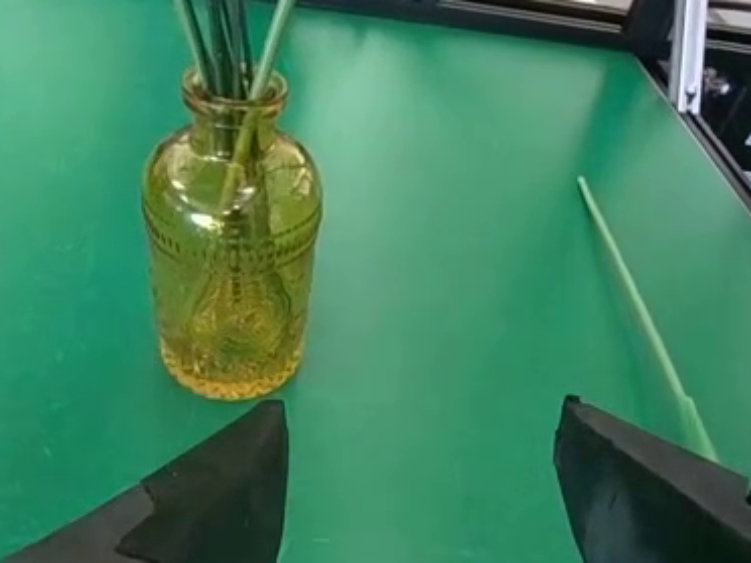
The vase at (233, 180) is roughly 58 millimeters across.
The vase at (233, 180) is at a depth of 213 millimeters.
